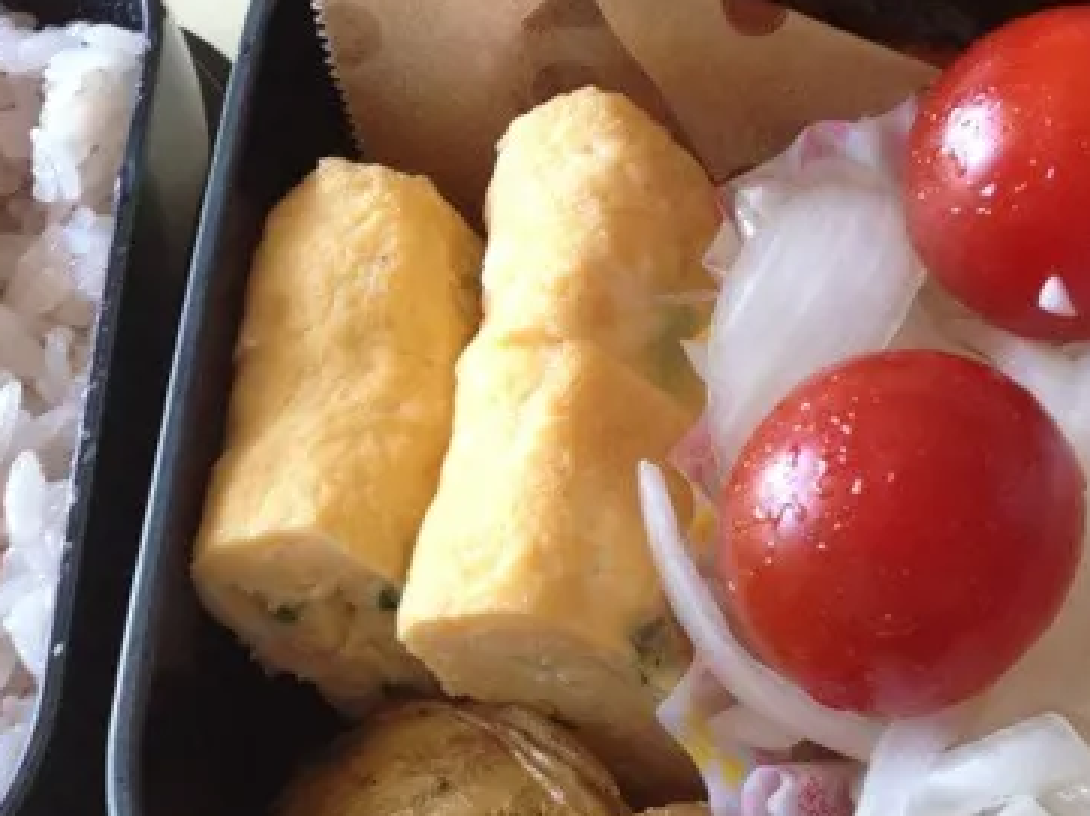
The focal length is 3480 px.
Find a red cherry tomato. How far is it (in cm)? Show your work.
Location: (901, 531)
Opposite edges: (769, 663), (1034, 398)
Apparent size = √((1034 - 769)² + (663 - 398)²) = 375 px
Physical size ≈ 3.1 cm
Distance = focal length × physical size / apparent size = 3480 × 3.1 / 375 = 28.8 cm
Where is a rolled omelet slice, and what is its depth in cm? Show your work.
Location: (338, 426)
Opposite edges: (296, 672), (374, 167)
Apparent size = √((374 - 296)² + (672 - 167)²) = 511 px
Physical size ≈ 4.6 cm
Distance = focal length × physical size / apparent size = 3480 × 4.6 / 511 = 31.3 cm
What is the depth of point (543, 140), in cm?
32.0
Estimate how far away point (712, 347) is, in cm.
31.1
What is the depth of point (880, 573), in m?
0.28
